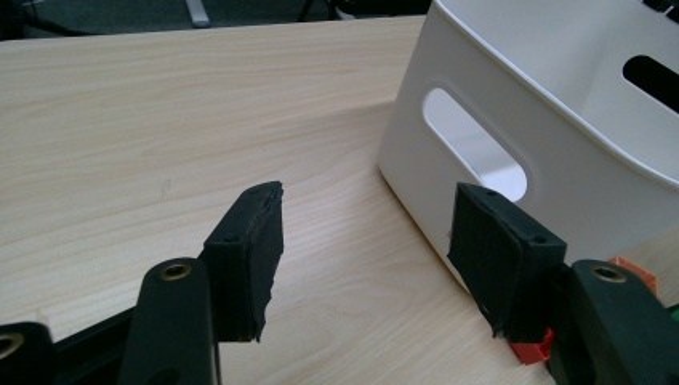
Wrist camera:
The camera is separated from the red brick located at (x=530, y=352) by 21.7 centimeters.
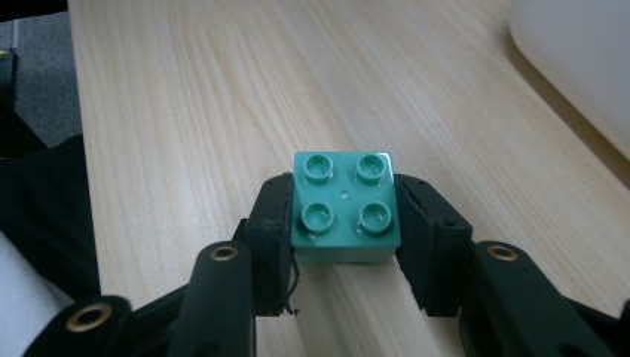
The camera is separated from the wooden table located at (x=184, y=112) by 14.5 centimeters.
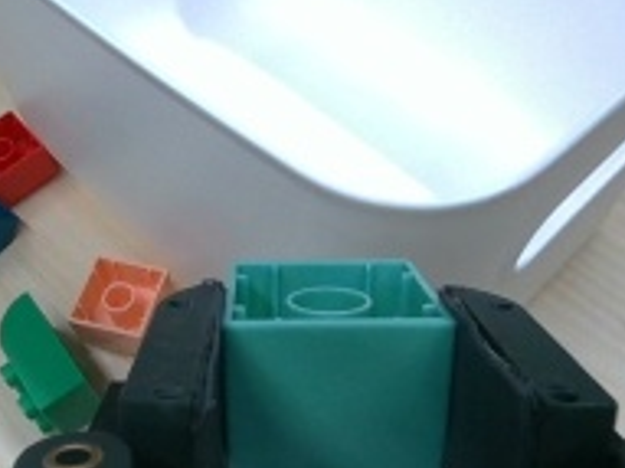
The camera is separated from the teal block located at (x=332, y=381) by 9.0 centimeters.
